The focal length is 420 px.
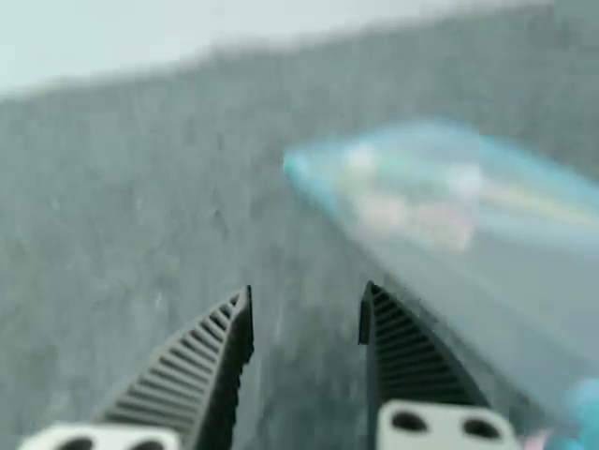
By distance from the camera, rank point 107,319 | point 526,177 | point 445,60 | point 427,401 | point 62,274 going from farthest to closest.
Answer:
point 445,60, point 526,177, point 62,274, point 107,319, point 427,401

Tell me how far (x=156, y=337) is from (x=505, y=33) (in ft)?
1.388

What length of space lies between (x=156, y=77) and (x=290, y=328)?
29.3 cm

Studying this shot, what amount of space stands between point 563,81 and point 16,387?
42.6 cm

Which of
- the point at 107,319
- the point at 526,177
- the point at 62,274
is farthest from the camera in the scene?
the point at 526,177

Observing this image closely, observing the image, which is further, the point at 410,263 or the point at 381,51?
the point at 381,51

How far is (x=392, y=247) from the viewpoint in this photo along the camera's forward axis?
232 mm

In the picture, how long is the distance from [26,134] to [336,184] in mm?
246

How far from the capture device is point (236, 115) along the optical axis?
335 millimetres

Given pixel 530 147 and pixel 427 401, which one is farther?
pixel 530 147

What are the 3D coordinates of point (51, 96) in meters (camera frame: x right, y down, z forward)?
(-0.215, -0.113, 0.371)

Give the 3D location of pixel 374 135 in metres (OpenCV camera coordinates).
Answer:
(0.055, -0.065, 0.306)

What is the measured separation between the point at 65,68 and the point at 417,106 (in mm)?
316

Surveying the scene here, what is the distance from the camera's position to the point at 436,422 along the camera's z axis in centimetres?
7.3

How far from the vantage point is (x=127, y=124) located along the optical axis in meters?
0.333

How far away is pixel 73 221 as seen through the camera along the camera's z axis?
25.8 centimetres

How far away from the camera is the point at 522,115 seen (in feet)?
1.047

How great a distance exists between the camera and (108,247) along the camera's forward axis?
241mm

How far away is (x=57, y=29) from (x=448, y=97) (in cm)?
34.2

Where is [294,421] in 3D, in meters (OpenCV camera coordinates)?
(-0.002, 0.078, 0.169)

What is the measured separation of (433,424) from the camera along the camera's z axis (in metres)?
0.073

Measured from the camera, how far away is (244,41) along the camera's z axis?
16.42 inches
